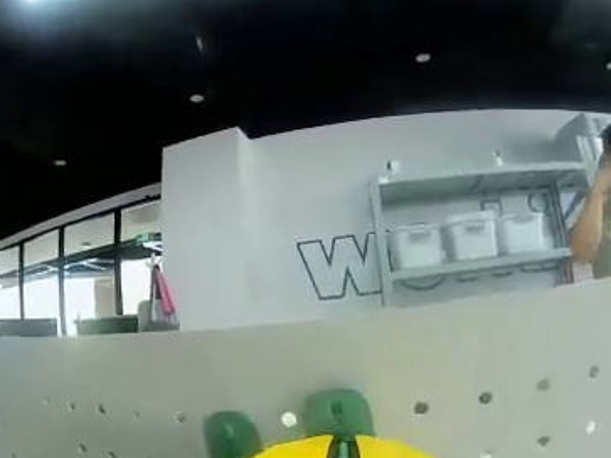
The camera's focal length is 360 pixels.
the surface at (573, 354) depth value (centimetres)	10.5
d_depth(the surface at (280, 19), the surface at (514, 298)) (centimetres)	182.3
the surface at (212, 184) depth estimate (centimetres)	276.6
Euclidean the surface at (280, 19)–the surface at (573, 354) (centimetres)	229.9
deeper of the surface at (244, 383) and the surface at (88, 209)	surface at (88, 209)
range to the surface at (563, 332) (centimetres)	10.8
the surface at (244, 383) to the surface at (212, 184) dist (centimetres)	276.4
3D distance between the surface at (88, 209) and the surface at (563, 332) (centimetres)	477.5
